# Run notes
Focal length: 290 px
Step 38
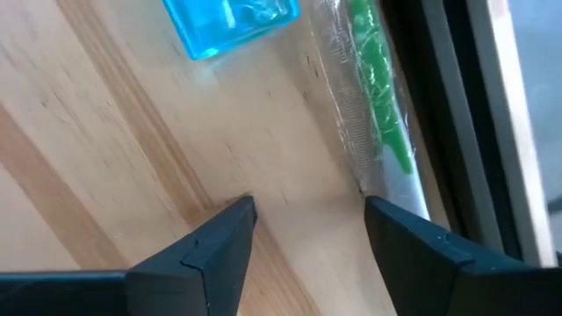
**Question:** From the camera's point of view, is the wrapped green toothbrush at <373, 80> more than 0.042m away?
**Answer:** Yep.

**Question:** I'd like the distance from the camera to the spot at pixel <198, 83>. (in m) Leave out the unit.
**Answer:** 0.080

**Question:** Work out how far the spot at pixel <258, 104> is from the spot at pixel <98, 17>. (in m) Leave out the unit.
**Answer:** 0.046

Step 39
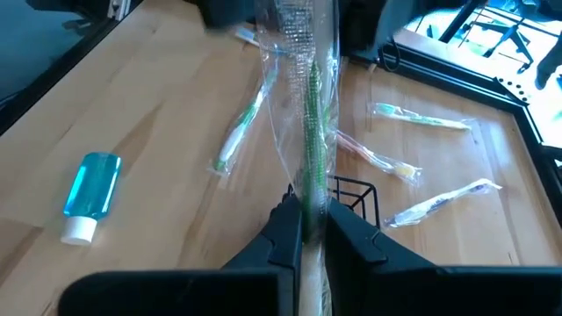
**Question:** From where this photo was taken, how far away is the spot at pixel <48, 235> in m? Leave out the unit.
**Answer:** 0.256

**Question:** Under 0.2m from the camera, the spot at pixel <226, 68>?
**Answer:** Nope.

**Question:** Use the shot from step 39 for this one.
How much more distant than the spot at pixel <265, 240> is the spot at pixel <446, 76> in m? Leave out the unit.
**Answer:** 0.489

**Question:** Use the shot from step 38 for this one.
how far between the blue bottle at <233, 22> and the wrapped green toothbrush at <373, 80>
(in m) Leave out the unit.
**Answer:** 0.044

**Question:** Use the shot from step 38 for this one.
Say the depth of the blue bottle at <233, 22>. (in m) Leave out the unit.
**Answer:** 0.076

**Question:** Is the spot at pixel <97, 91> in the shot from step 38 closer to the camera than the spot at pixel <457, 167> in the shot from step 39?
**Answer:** Yep.

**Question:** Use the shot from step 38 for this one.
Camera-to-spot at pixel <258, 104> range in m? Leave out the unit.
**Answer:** 0.085

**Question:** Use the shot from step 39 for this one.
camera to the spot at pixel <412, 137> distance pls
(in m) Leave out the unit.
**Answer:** 0.454

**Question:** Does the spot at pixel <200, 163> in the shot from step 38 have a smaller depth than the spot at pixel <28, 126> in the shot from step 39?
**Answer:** Yep.

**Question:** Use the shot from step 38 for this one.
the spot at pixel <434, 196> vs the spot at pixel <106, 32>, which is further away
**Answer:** spot at pixel <434, 196>

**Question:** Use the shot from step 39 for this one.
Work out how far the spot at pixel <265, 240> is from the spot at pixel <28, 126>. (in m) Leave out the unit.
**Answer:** 0.368

